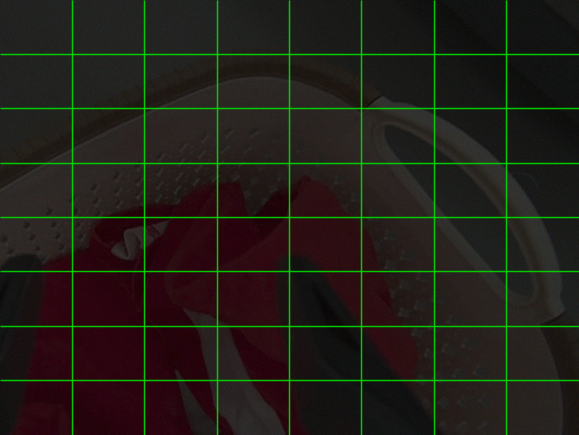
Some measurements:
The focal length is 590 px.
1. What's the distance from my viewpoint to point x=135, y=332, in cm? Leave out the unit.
26.4
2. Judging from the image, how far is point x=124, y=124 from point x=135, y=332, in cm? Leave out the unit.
9.7
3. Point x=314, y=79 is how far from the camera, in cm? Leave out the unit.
26.1
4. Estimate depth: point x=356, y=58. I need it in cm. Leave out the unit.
42.8
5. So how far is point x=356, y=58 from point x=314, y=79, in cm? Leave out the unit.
17.8
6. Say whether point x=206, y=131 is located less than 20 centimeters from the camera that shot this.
no
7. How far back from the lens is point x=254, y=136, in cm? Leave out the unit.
28.3
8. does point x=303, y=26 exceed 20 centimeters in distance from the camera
yes
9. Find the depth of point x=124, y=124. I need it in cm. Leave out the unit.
23.1
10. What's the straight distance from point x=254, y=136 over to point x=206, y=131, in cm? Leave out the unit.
2.5
